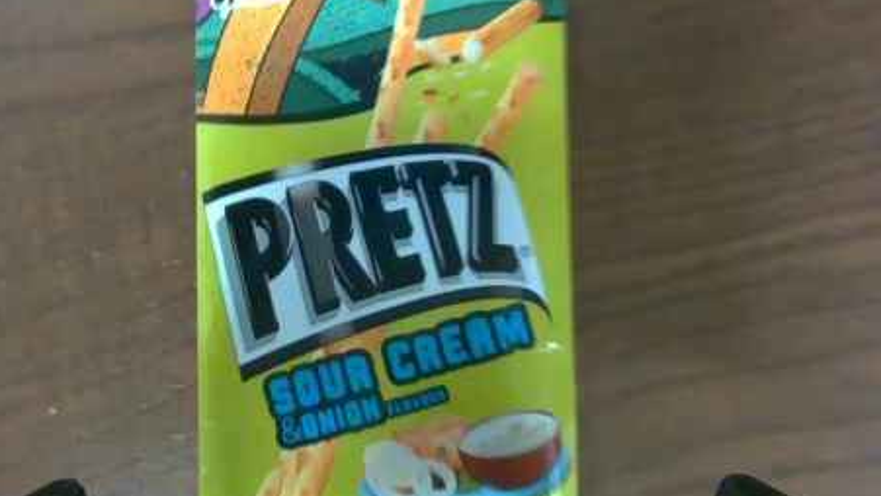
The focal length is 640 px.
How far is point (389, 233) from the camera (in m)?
0.125
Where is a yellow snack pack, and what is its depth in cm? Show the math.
Pixel: (385, 317)
Edges: (199, 307), (572, 297)
Span in the image = √((572 − 199)² + (307 − 297)²) = 373 px
Real span ≈ 7.4 cm
Depth = focal length × real span / span in the image = 640 × 7.4 / 373 = 12.7 cm
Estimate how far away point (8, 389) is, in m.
0.158
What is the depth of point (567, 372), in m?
0.121
